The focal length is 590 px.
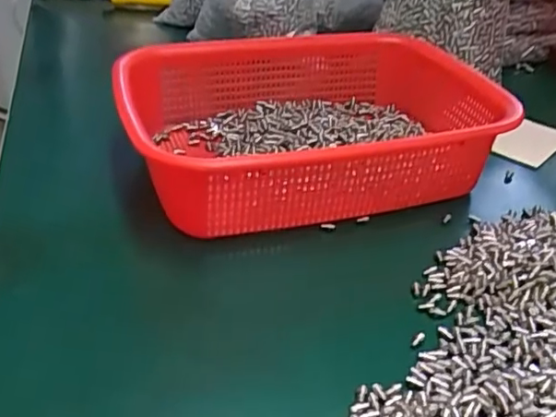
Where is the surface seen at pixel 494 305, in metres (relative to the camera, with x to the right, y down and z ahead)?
(0.132, 0.059, 0.357)

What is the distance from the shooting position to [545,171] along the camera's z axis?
506 mm

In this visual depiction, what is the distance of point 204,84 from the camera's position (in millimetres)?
547

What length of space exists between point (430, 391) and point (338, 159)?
0.150 metres

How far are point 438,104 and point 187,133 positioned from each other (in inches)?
9.25

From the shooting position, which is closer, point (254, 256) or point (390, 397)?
point (390, 397)

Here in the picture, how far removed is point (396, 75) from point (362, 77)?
0.032 meters

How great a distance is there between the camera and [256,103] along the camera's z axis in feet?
1.799

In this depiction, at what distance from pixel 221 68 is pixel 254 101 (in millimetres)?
46

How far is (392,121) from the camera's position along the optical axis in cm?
55.4

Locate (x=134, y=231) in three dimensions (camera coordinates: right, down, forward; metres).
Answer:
(-0.101, 0.016, 0.417)

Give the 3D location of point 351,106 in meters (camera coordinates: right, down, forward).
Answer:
(0.071, -0.098, 0.566)

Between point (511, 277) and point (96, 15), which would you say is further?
point (96, 15)

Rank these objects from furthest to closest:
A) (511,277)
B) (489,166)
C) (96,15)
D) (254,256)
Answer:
(96,15), (489,166), (254,256), (511,277)

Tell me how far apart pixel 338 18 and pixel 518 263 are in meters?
0.405

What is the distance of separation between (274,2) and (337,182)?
318 millimetres

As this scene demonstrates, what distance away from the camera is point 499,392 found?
11.71 inches

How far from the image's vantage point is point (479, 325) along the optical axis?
0.344 meters

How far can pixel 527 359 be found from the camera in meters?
0.320

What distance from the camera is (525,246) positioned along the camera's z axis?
1.287 ft

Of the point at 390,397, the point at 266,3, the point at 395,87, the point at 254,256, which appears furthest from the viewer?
the point at 266,3

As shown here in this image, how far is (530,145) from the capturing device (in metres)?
0.535
